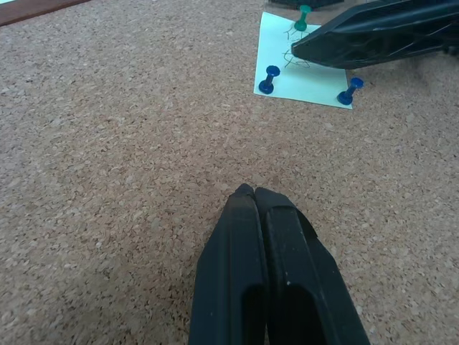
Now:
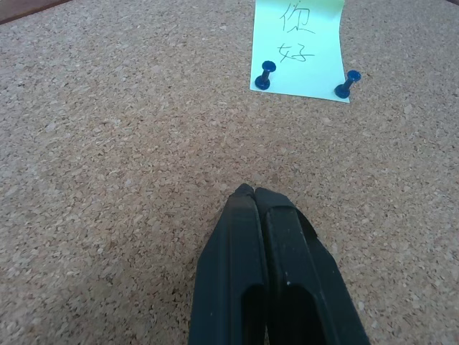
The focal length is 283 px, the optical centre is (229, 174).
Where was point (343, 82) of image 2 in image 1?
[345, 89]
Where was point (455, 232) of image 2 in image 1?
[456, 240]
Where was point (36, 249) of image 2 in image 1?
[35, 240]
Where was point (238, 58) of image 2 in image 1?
[243, 63]
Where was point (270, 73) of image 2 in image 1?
[274, 78]
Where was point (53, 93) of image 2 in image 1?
[60, 89]
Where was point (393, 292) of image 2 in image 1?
[392, 297]
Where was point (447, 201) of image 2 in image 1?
[448, 209]
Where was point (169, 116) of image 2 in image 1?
[173, 116]
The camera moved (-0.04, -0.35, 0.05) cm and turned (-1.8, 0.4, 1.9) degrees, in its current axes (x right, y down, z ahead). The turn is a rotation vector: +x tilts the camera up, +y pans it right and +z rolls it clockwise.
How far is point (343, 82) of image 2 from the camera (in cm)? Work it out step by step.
Match in image 1: (345, 89)
Lens distortion: small
With the camera's turn undone = (345, 89) rotated by (1.8, -0.4, -1.9) degrees = (341, 76)
Parallax in y = 76 - 82 = -6 px, too small to triangulate
Estimated depth ≈ 15.1 cm
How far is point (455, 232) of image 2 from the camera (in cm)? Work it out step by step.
Match in image 1: (456, 240)
Lens distortion: too large to triangulate
Estimated depth ≈ 11.0 cm
